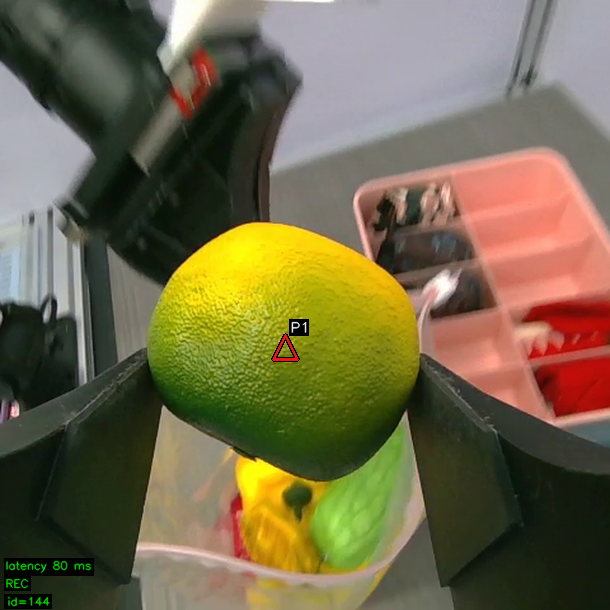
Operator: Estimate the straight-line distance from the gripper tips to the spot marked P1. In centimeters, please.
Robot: 4.1 cm.
